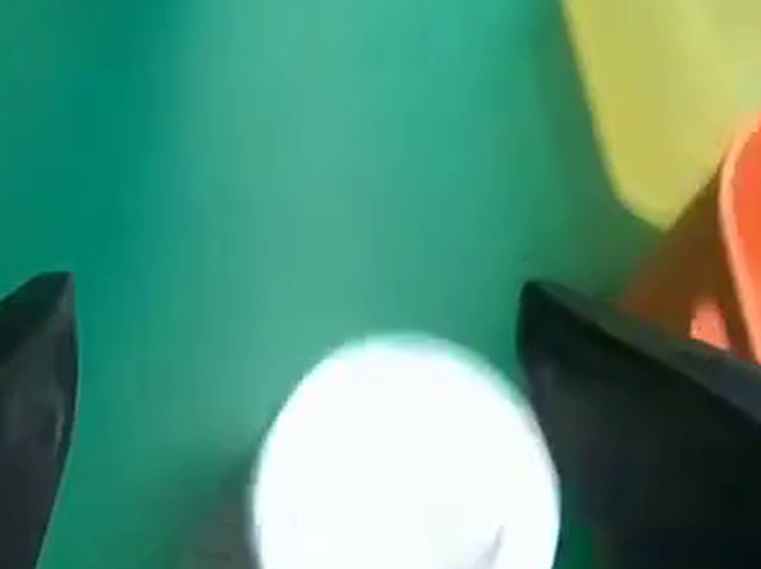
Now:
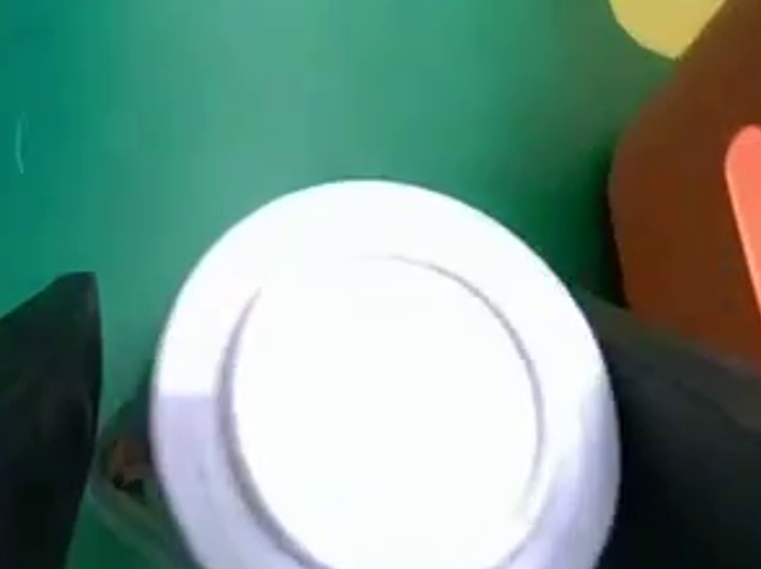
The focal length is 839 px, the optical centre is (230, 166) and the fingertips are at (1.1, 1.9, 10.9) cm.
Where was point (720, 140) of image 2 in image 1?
[688, 307]
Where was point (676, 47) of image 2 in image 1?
[666, 221]
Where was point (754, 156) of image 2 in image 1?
[709, 321]
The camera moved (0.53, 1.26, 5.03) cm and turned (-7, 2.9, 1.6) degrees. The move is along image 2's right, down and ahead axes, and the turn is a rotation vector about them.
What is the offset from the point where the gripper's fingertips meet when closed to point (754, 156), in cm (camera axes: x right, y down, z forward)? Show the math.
Match in image 1: (709, 321)
Lens distortion: small
Without the rotation = (709, 321) rotated by (7, -2.9, -1.6) degrees = (651, 202)
Parallax in x = 651 - 754 = -103 px
Pixels from centre = 651 - 230 = 421 px
Depth = (focal length * move right - pixels from centre * move ahead) / parallax = (839 * 0.53 - 421 * 5.03) / (-103) = (444.67 - 2117.63) / (-103) = -1672.96 / (-103) = 16.2 cm
Right of the camera = (x - centre x) * depth / focal length = (754 - 230) * 16.2 / 839 = 10.1 cm
Down from the camera = (y - centre y) * depth / focal length = (156 - 166) * 16.2 / 839 = -0.2 cm
Offset = (right, down, depth) - fingertips = (10.1, -0.2, 16.2) - (1.1, 1.9, 10.9) = (9.0, -2.1, 5.3) cm
Between the fingers? no
